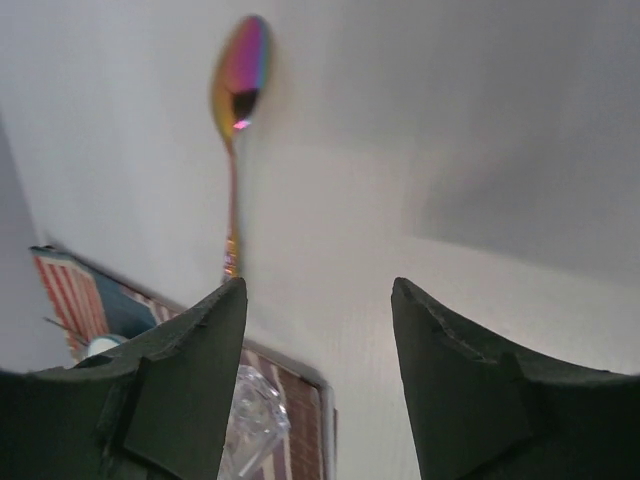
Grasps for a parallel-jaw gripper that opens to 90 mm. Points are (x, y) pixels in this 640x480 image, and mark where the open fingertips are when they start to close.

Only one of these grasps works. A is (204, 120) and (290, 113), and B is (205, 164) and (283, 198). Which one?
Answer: A

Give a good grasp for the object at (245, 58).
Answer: [[206, 100], [280, 115]]

